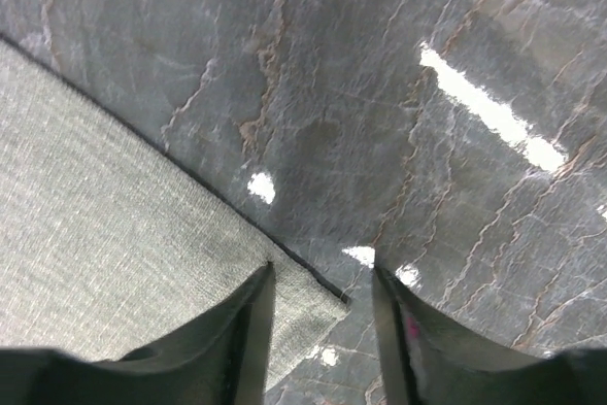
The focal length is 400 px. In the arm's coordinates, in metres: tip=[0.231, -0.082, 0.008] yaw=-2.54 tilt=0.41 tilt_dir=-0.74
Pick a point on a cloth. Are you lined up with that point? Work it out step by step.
Cloth: pixel (120, 248)
Where the gripper would land: (323, 269)
Gap right in the image ≈ -0.080 m
Gap up in the image ≈ 0.005 m
Image right, in the arm's axes = (cos(yaw), sin(yaw)) = (cos(-2.54), sin(-2.54)) = (-0.824, -0.566)
Image up, in the arm's axes = (-sin(yaw), cos(yaw)) = (0.566, -0.824)
Move = gap right × image right + gap up × image up = -0.080 × (-0.824, -0.566) + 0.005 × (0.566, -0.824) = (0.069, 0.041) m
Target = tip + move = (0.231, -0.082) + (0.069, 0.041) = (0.300, -0.041) m
Length of the move = √(0.069² + 0.041²) = 0.080 m
Lined up (within 0.02 m)? 0.080 ≥ 0.02, so no
